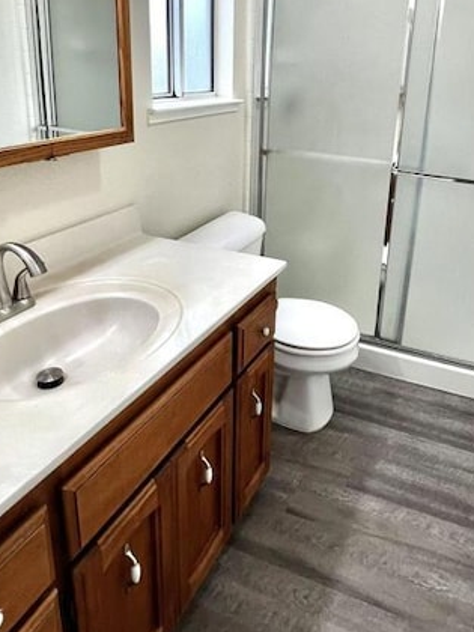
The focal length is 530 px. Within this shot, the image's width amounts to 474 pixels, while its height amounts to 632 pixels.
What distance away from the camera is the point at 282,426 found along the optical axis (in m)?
2.20

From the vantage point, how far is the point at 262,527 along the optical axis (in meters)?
1.79

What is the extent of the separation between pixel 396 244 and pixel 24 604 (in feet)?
6.26

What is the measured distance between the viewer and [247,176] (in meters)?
2.40

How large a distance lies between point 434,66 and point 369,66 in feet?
0.90

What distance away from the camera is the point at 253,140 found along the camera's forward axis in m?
2.34

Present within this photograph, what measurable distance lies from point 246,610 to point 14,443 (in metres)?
0.97

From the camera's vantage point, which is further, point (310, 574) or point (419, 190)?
point (419, 190)

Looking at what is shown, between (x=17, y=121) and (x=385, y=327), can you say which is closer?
(x=17, y=121)

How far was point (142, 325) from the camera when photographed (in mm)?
1334

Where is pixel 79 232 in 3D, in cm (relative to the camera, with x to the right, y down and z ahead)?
(-43, -24, 148)

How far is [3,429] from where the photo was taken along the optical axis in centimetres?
92

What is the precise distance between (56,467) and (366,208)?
183 centimetres

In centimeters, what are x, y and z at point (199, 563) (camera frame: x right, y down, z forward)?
(-8, 60, 150)

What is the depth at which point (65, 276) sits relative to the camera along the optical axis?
1.44m

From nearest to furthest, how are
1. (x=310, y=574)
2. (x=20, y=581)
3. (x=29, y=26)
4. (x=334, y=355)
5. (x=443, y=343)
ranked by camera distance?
(x=20, y=581)
(x=29, y=26)
(x=310, y=574)
(x=334, y=355)
(x=443, y=343)

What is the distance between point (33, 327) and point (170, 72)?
1.13m

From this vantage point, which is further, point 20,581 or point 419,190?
point 419,190

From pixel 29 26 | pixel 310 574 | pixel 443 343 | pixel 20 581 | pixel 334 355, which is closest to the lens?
pixel 20 581

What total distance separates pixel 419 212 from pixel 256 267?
109cm

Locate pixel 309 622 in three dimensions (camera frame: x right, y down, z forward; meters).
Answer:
(0.20, 0.77, 1.54)

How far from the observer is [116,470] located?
1.03 metres

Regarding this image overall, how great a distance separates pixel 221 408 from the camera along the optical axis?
4.58 ft
